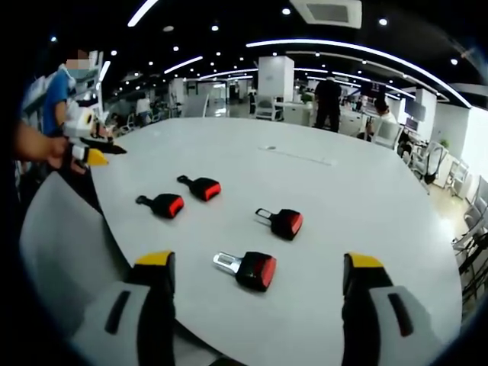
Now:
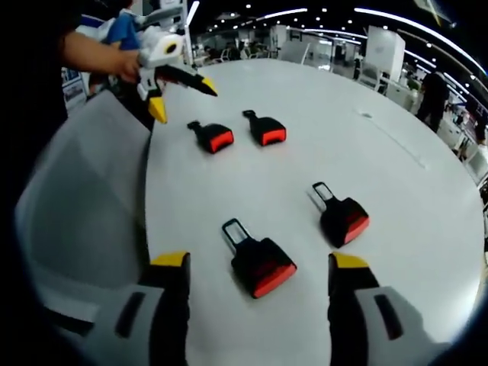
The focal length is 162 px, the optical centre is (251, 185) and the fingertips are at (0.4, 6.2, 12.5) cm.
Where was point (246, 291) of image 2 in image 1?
[254, 290]
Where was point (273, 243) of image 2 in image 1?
[253, 252]
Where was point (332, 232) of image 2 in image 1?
[282, 233]
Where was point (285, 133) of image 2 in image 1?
[219, 186]
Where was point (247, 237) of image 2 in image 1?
[235, 258]
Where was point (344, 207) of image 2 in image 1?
[282, 216]
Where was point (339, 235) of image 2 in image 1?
[288, 232]
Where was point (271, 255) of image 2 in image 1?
[255, 260]
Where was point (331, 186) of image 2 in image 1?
[267, 208]
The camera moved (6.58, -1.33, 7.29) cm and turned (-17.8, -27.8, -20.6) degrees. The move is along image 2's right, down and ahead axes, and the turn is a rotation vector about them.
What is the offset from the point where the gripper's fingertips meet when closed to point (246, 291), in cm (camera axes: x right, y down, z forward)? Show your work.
In image 1: (254, 290)
Lens distortion: too large to triangulate
Estimated depth ≈ 13.9 cm
Right of the camera ≈ -0.5 cm
Down from the camera ≈ 10.8 cm
Offset = (right, down, depth) - fingertips = (-0.5, 10.8, 13.9) - (0.4, 6.2, 12.5) = (-0.9, 4.6, 1.4) cm
Would closing now pinch that exact spot? no
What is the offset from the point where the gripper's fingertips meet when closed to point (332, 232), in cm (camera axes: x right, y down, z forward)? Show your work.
In image 1: (282, 233)
Lens distortion: too large to triangulate
Estimated depth ≈ 16.3 cm
Right of the camera ≈ 9.3 cm
Down from the camera ≈ 5.4 cm
Offset = (right, down, depth) - fingertips = (9.3, 5.4, 16.3) - (0.4, 6.2, 12.5) = (8.9, -0.8, 3.8) cm
Would closing now pinch that exact spot? no
